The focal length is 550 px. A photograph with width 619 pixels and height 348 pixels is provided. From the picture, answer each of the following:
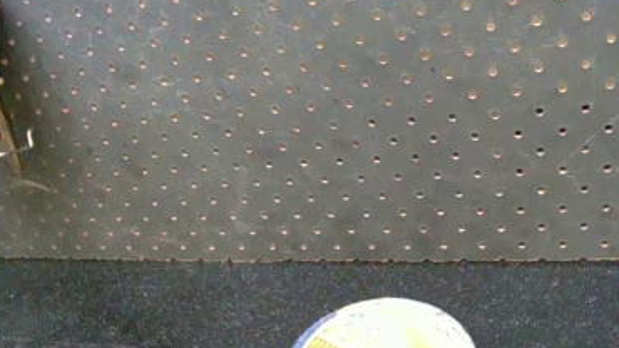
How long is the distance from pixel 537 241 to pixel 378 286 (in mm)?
110

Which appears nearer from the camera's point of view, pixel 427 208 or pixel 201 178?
pixel 427 208

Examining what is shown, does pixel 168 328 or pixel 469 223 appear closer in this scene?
pixel 469 223

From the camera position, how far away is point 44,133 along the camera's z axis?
0.447 metres

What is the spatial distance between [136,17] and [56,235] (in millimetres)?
215

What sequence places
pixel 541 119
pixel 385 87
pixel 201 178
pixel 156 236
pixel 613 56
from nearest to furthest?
pixel 613 56 → pixel 541 119 → pixel 385 87 → pixel 201 178 → pixel 156 236

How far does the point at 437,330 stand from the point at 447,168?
0.125 m

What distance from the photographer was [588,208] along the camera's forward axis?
322 millimetres

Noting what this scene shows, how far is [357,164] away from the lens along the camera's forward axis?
1.201 feet

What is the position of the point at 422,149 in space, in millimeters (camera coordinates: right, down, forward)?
(72, -15, 345)

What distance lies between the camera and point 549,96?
0.304 m

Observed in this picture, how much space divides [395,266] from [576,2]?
8.03 inches

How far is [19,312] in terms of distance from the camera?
0.440 m

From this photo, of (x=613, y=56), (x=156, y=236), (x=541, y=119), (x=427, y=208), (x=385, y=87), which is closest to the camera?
(x=613, y=56)

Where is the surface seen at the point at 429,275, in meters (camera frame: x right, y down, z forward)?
(0.082, 0.069, 0.366)

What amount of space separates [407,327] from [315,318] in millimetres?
99

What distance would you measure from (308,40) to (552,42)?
0.143 m

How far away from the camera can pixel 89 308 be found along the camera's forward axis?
423mm

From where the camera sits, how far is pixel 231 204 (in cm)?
41.5

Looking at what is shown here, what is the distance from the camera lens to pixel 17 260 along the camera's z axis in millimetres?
517

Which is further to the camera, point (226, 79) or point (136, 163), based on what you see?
point (136, 163)

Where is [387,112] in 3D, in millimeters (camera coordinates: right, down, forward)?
(50, -38, 344)

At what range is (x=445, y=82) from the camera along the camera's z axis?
32.3cm
